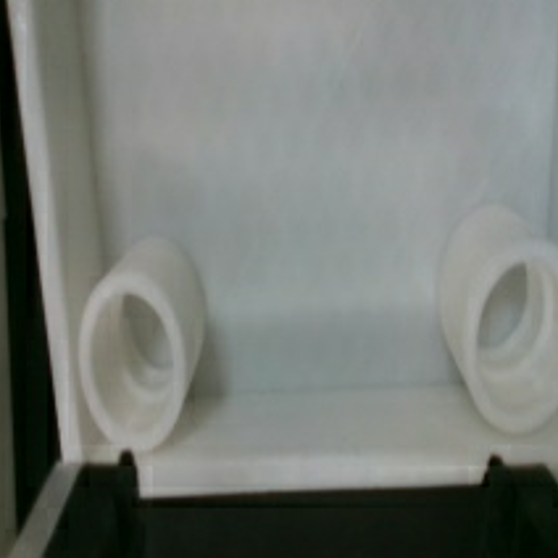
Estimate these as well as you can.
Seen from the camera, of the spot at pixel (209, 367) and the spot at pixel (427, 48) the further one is the spot at pixel (209, 367).
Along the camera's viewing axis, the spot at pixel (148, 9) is 13.4 centimeters out.
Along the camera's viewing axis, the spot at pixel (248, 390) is 15.2 centimeters out.
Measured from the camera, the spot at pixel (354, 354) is 14.7 centimeters away.
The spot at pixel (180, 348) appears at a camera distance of 12.5 centimeters.
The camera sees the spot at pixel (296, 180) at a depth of 13.9 centimeters.
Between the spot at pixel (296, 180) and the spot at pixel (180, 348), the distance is 4.9 centimeters.
